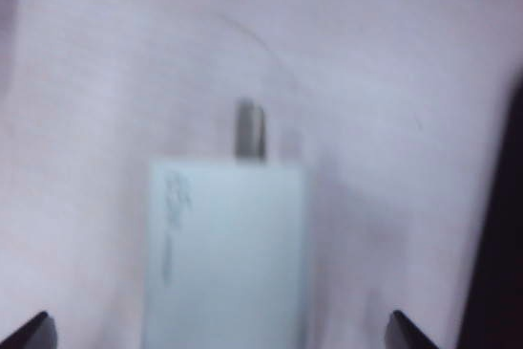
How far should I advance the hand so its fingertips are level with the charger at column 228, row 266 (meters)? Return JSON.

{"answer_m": 0.013}

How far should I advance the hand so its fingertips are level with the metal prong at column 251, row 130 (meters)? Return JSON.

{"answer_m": 0.064}

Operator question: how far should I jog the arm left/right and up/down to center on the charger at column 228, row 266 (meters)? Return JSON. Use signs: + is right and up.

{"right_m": 0.001, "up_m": 0.002}

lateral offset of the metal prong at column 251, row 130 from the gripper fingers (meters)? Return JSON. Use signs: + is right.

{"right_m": 0.004}

